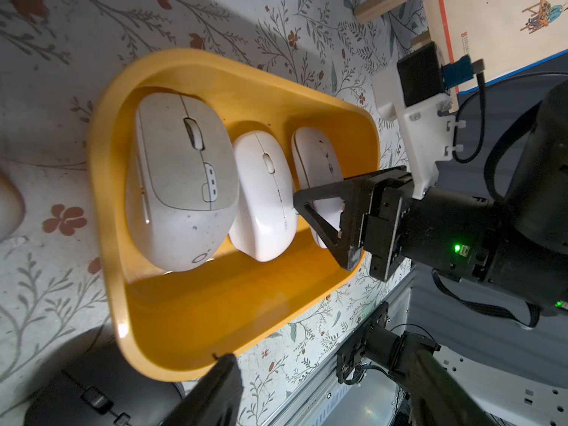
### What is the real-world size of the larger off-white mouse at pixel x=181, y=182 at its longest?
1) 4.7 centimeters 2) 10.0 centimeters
2

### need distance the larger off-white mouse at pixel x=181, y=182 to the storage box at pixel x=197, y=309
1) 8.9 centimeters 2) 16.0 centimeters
1

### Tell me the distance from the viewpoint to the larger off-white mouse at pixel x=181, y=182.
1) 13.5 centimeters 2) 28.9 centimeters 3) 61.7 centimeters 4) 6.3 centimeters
1

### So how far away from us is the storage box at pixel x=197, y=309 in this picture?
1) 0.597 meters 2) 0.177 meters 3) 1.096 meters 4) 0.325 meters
2

